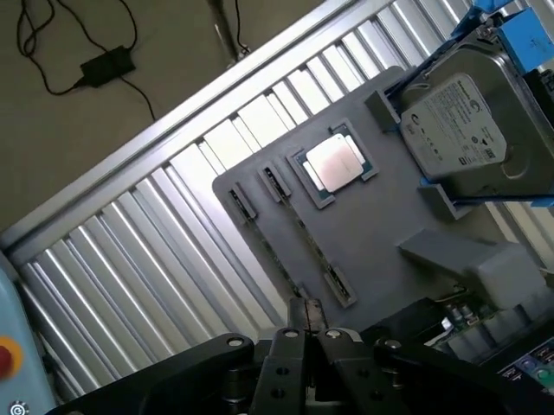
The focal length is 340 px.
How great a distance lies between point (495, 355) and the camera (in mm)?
312

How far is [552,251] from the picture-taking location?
0.318m

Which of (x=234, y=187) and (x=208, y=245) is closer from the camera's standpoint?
(x=234, y=187)

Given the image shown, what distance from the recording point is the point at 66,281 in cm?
32.3

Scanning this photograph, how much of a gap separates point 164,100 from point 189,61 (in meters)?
0.155

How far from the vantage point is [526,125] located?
0.175m

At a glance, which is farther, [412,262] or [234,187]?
[412,262]

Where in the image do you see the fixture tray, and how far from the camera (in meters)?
(380, 233), 0.315 meters

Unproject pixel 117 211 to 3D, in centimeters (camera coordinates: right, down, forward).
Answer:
(-15.1, 0.0, 32.3)

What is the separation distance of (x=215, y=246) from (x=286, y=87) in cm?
16.4

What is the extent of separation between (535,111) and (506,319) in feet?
0.767

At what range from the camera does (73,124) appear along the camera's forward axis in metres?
1.152

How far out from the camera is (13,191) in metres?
1.163

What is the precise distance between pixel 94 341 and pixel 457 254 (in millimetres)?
324

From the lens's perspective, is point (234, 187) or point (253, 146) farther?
point (253, 146)

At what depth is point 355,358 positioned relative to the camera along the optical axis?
93 mm

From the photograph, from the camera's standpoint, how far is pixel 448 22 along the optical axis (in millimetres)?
318

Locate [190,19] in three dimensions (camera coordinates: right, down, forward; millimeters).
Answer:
(-286, -644, 1131)
